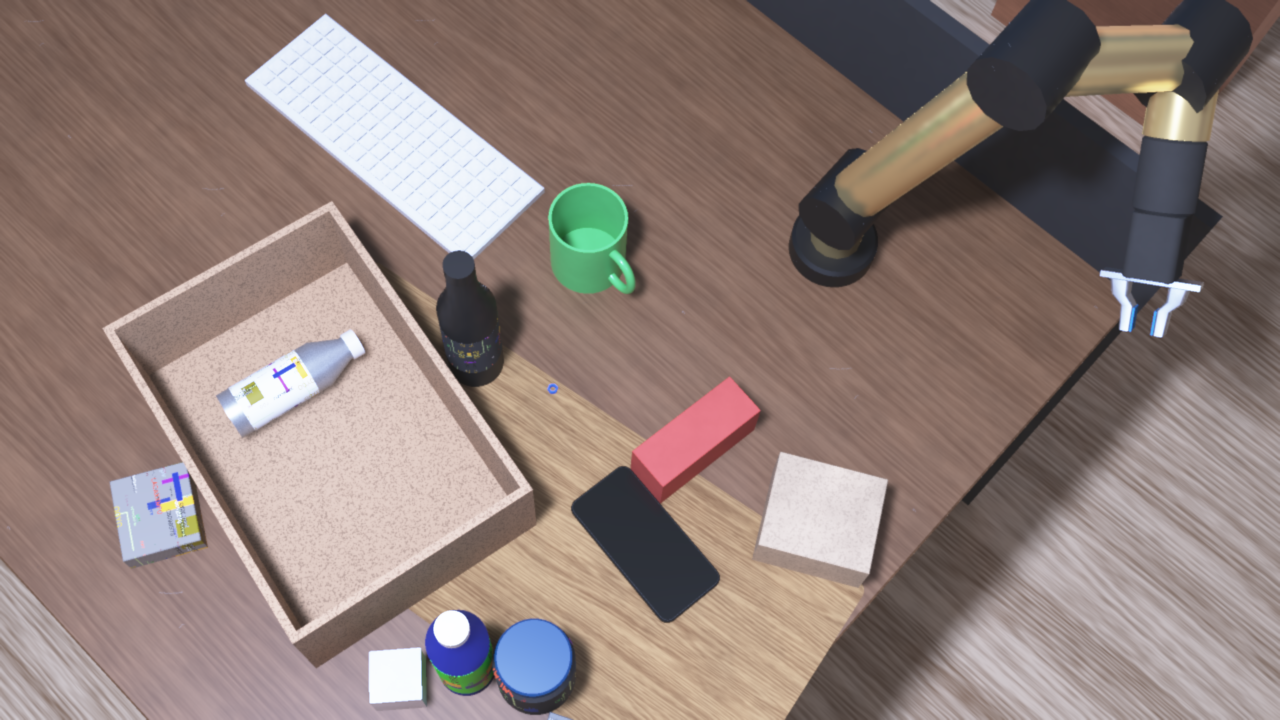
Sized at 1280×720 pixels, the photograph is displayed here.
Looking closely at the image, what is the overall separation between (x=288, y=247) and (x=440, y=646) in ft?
1.542

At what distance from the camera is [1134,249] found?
122.8 cm

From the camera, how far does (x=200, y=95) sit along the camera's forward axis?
5.255 ft

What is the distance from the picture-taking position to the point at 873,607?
2169 millimetres

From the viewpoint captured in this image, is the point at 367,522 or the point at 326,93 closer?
the point at 367,522

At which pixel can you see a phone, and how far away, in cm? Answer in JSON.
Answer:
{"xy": [645, 544], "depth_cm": 140.0}

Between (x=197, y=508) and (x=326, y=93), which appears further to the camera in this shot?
(x=326, y=93)

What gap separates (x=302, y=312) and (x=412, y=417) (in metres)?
0.176

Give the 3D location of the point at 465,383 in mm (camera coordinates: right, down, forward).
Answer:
(-188, 25, 1465)

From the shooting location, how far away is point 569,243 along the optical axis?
1.539m

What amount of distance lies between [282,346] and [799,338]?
56.6cm

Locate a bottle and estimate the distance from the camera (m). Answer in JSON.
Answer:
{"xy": [469, 323], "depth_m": 1.332}

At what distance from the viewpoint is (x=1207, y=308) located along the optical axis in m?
2.403

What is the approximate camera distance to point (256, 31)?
64.58 inches

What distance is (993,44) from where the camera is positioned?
42.76 inches

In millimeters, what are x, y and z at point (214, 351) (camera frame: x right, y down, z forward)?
(-460, -9, 1471)

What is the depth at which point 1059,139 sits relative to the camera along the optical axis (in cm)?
144.5

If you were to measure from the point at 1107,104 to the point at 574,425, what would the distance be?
1.562 meters
